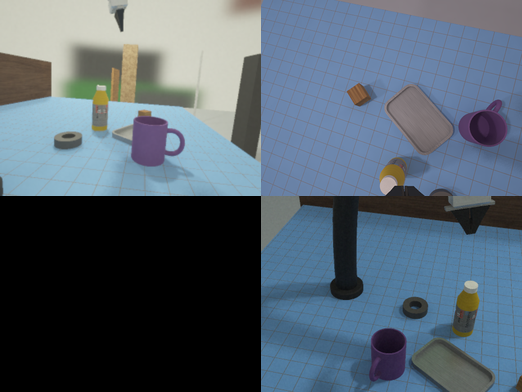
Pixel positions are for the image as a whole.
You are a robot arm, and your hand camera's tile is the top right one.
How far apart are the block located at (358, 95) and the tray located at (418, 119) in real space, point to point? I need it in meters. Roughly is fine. Straight line: 0.16 meters.
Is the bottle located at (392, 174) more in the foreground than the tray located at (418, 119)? Yes.
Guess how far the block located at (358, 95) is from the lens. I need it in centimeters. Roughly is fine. That's 44 centimeters.
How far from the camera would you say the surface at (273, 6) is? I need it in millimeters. Around 573 millimeters.
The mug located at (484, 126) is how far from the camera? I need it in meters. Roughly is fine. The mug located at (484, 126) sits about 0.42 meters away.
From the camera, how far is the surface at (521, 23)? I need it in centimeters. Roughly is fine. Roughly 109 centimeters.
